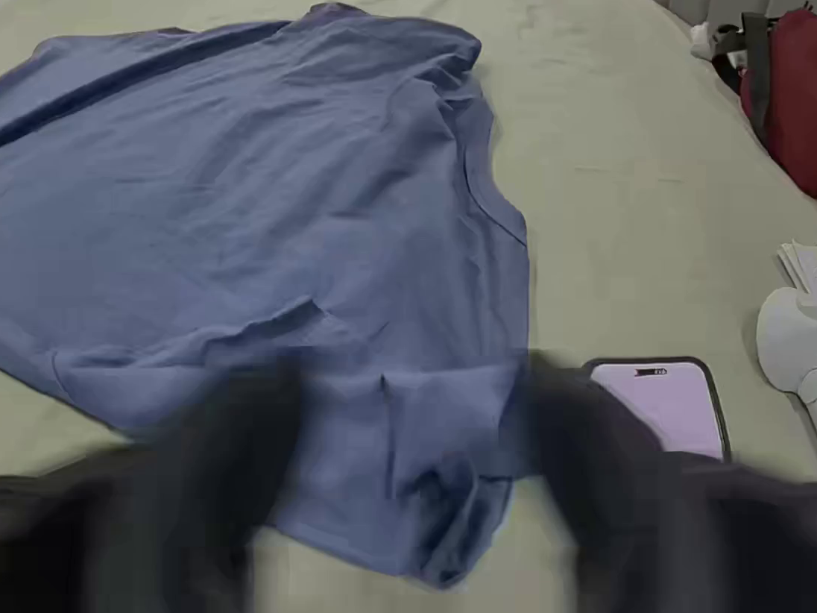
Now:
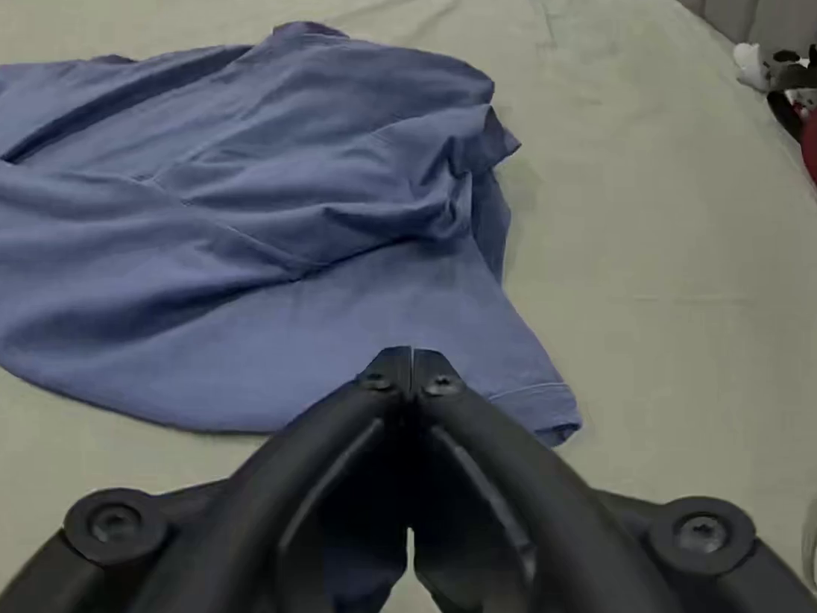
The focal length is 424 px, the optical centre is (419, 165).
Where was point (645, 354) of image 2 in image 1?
[593, 200]
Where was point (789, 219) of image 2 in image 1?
[720, 141]
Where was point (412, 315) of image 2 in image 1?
[429, 160]
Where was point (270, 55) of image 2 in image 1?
[310, 25]
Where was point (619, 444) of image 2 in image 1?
[577, 247]
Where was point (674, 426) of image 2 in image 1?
[619, 242]
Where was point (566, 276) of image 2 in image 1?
[534, 154]
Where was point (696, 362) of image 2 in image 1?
[634, 209]
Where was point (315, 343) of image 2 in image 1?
[366, 174]
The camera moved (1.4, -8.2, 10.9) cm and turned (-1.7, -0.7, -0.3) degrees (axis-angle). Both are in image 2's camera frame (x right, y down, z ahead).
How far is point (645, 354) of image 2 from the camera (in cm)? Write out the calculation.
In image 1: (593, 200)
Lens distortion: too large to triangulate
Estimated depth ~ 19.1 cm
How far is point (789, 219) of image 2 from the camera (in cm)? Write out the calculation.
In image 1: (720, 141)
Lens distortion: too large to triangulate
Estimated depth ~ 27.3 cm
